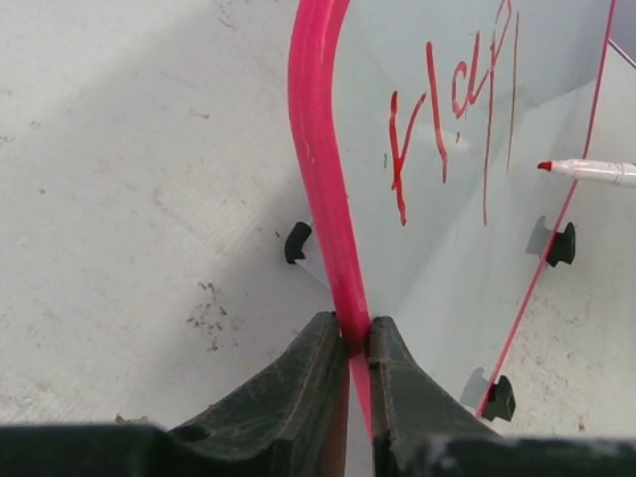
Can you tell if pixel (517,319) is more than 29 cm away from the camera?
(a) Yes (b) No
(a) Yes
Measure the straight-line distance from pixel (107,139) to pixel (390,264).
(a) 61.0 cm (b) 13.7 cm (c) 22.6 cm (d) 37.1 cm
(c) 22.6 cm
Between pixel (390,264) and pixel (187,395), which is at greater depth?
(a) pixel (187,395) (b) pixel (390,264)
(a) pixel (187,395)
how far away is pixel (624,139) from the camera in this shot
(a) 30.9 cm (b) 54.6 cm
(b) 54.6 cm
